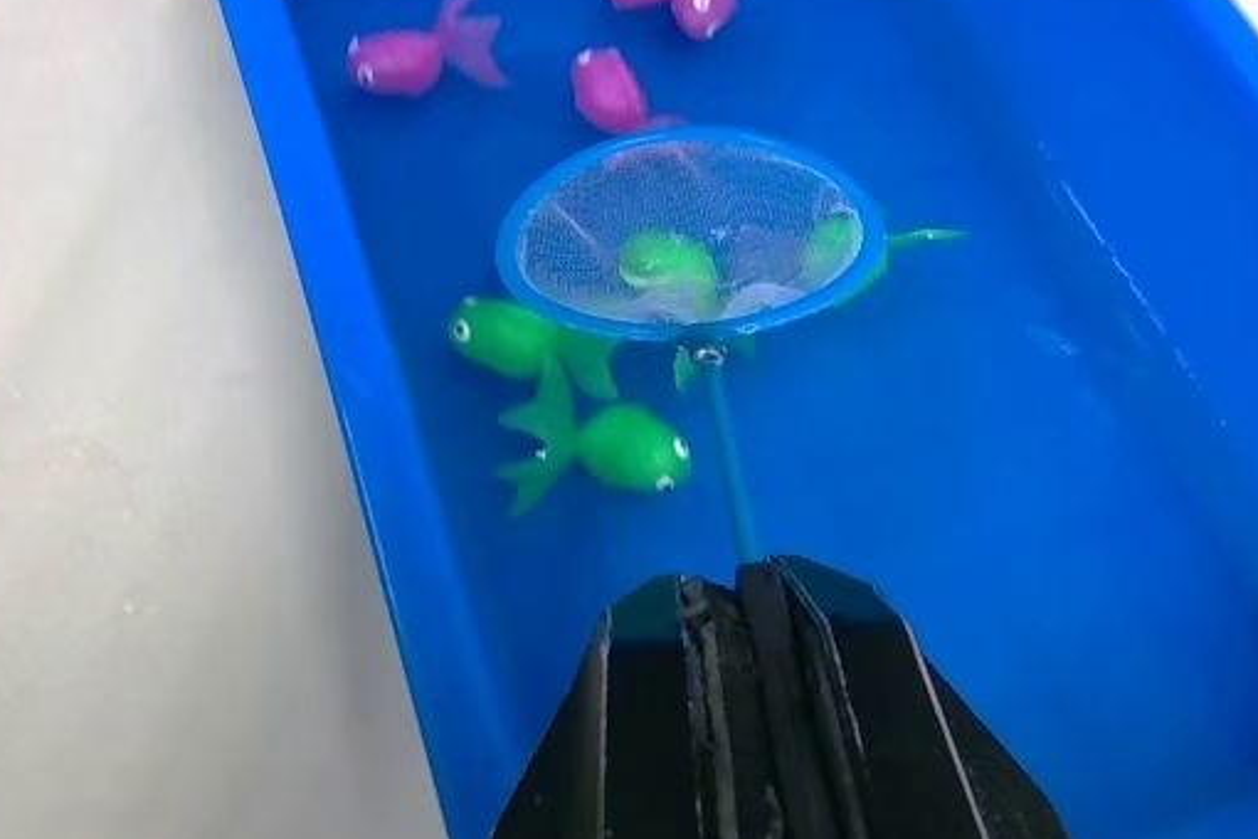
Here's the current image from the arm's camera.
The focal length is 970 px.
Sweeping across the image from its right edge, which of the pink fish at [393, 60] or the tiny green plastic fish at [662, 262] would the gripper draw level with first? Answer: the tiny green plastic fish
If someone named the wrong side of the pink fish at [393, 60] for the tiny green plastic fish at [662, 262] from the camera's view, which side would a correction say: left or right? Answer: right
